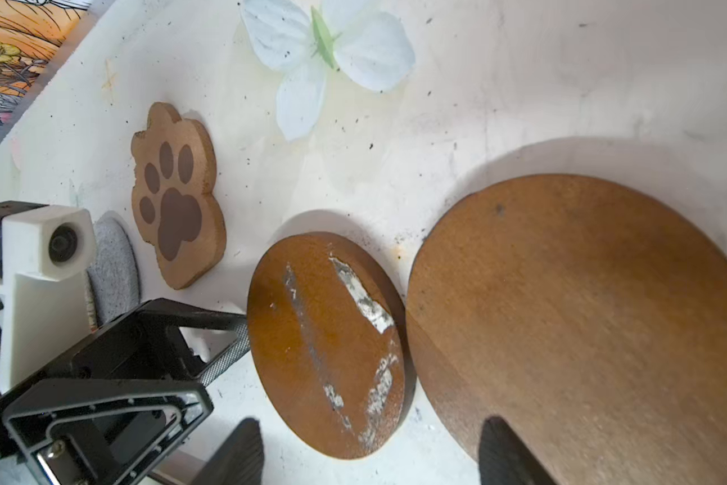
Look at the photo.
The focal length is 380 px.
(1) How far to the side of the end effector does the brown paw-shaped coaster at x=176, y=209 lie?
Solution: Left by 137 millimeters
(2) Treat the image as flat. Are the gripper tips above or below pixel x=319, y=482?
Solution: Above
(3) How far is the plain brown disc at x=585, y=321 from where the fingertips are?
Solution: About 76 millimeters
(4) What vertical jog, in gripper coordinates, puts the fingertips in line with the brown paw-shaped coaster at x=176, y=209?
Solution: Down by 27 millimeters
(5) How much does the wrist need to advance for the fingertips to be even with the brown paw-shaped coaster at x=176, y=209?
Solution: About 188 millimeters
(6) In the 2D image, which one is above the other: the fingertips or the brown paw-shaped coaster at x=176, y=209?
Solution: The brown paw-shaped coaster at x=176, y=209
